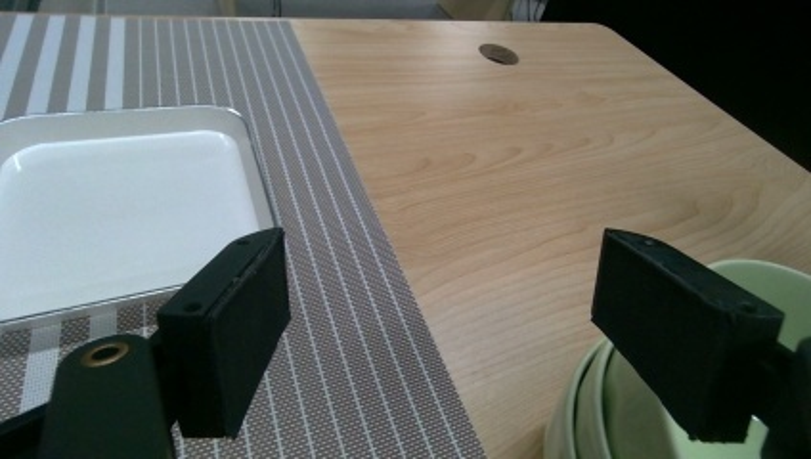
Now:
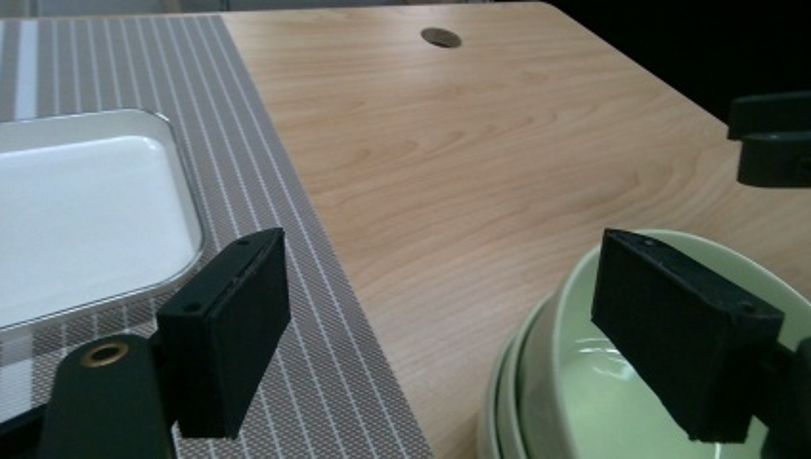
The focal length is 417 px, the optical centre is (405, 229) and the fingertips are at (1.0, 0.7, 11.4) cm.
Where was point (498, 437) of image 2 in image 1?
[577, 450]
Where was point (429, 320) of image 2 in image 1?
[487, 332]
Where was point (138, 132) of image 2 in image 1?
[214, 128]
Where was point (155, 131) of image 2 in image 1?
[231, 127]
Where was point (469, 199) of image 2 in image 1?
[527, 216]
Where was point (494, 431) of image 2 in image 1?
[573, 446]
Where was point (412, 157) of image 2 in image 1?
[471, 170]
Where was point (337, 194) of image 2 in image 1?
[399, 200]
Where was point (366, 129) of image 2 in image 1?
[426, 139]
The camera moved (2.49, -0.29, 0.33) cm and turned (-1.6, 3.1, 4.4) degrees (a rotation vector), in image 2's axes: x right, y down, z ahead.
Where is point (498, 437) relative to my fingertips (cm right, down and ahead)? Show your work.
Same point in image 1: (577, 450)
Lens distortion: small
With the camera's turn undone = (577, 450) rotated by (1.6, -3.1, -4.4) degrees = (564, 418)
Disparity in x = 564 - 498 = 66 px
Pixels from centre = 564 - 405 = 159 px
Depth = (focal length × move right - pixels from centre × move ahead) / disparity = (417 × 2.49 - 159 × 0.33) / 66 = (1038.33 - 52.47) / 66 = 985.86 / 66 = 14.9 cm
Right of the camera = (x - centre x) × depth / focal length = (498 - 405) × 14.9 / 417 = 3.3 cm
Down from the camera = (y - centre y) × depth / focal length = (437 - 229) × 14.9 / 417 = 7.4 cm
From the fingertips = (right, down, depth) - fingertips = (3.3, 7.4, 14.9) - (1.0, 0.7, 11.4) = (2.3, 6.7, 3.5) cm
Would the fingertips close on that exact spot? no
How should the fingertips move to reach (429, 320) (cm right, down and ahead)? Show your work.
Same point in image 1: (487, 332)
Lens distortion: small
With the camera's turn undone = (487, 332) rotated by (1.6, -3.1, -4.4) degrees = (470, 313)
Disparity in x = 470 - 429 = 41 px
Pixels from centre = 470 - 405 = 65 px
Depth = (focal length × move right - pixels from centre × move ahead) / disparity = (417 × 2.49 - 65 × 0.33) / 41 = (1038.33 - 21.45) / 41 = 1016.88 / 41 = 24.8 cm
Right of the camera = (x - centre x) × depth / focal length = (429 - 405) × 24.8 / 417 = 1.4 cm
Down from the camera = (y - centre y) × depth / focal length = (320 - 229) × 24.8 / 417 = 5.4 cm
From the fingertips = (right, down, depth) - fingertips = (1.4, 5.4, 24.8) - (1.0, 0.7, 11.4) = (0.4, 4.7, 13.4) cm
Would the fingertips close on that exact spot? no
